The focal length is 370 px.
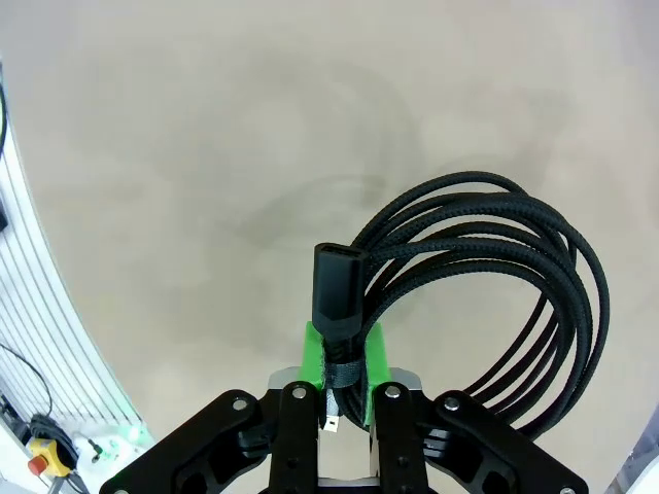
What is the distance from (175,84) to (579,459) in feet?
1.873

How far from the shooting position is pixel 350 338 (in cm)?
13.2

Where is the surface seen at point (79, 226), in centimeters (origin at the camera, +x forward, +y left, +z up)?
(22.8, 18.2, 2.1)

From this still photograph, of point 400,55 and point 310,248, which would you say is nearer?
point 400,55

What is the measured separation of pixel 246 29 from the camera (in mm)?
178

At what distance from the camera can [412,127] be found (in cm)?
20.0

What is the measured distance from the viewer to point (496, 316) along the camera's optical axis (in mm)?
252

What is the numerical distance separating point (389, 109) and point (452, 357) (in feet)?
0.609

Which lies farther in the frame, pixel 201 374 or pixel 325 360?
pixel 201 374

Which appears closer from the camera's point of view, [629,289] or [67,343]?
[629,289]

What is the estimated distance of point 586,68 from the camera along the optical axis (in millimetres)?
177

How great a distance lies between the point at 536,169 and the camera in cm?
20.7

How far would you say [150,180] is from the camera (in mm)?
215

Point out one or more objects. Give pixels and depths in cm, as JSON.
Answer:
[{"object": "coil", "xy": [546, 257], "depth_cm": 12.1}]

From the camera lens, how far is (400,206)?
0.450 feet

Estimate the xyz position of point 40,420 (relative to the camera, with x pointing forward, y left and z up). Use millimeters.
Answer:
(553, 608, -346)

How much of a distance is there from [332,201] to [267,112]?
0.211 ft

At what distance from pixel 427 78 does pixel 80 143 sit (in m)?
0.224
